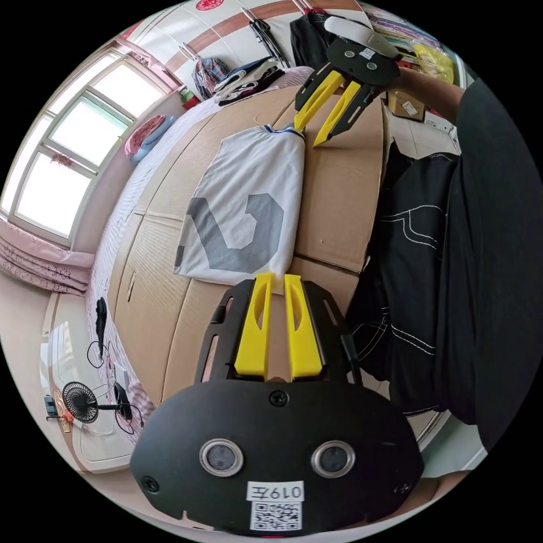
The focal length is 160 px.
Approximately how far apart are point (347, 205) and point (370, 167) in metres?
0.089

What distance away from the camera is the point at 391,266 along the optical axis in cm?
17.2

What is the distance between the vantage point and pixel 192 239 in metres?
0.266

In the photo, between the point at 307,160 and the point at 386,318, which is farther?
the point at 307,160

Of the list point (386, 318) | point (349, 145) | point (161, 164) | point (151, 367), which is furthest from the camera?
point (161, 164)

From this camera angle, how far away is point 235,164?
0.271 m

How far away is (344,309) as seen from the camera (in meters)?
0.180

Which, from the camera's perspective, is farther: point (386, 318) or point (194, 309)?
point (194, 309)

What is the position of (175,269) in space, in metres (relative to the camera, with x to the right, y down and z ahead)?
(-0.185, -0.011, 0.265)

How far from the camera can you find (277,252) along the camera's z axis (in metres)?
0.211

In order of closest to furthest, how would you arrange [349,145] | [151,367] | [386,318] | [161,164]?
1. [386,318]
2. [349,145]
3. [151,367]
4. [161,164]

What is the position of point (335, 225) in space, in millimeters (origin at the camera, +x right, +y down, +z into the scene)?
(85, -68, 203)

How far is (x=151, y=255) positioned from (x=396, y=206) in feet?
1.880

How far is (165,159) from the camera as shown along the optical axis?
0.620m

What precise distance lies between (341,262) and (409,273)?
3.47 inches

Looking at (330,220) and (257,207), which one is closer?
(330,220)

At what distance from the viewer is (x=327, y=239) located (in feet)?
0.671

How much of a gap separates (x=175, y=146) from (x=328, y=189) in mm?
978

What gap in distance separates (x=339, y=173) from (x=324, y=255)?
141 millimetres

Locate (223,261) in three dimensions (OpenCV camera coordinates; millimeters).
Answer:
(-78, -21, 236)

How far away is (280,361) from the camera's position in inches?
7.71

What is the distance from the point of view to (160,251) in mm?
362

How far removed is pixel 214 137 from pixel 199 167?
16.9 centimetres
